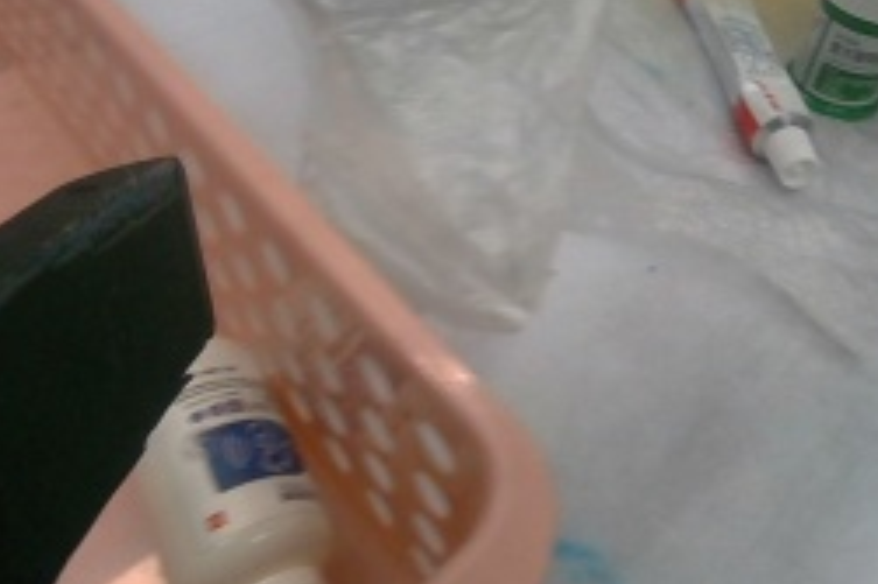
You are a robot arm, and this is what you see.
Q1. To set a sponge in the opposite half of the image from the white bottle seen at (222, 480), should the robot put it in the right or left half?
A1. Right

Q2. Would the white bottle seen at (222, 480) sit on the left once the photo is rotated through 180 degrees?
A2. No

